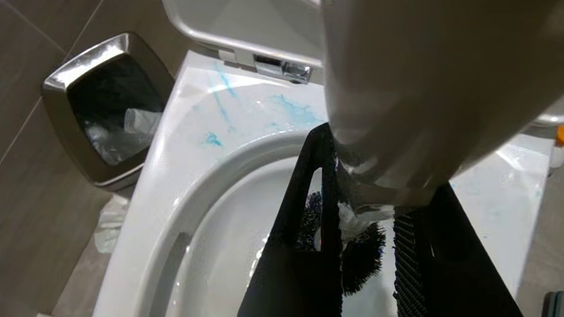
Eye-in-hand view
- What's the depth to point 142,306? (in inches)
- About 15.1 inches
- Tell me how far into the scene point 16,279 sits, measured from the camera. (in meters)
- About 0.734 meters
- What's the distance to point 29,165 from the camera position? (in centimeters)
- About 68.2 centimeters
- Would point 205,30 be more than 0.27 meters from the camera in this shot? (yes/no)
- Yes
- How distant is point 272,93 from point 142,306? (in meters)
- About 0.246 meters
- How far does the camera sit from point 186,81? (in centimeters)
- About 44.7 centimeters
